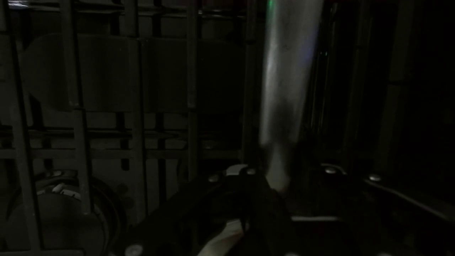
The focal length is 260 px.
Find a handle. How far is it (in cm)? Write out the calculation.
Location: (289, 71)
Edges: (262, 89), (306, 97)
Span in pixels = √((306 - 262)² + (97 - 89)²) = 45 px
Real span ≈ 2.4 cm
Depth = focal length · real span / span in pixels = 260 · 2.4 / 45 = 13.9 cm
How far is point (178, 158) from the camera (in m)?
0.25
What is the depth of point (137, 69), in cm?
22.5
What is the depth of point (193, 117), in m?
0.24
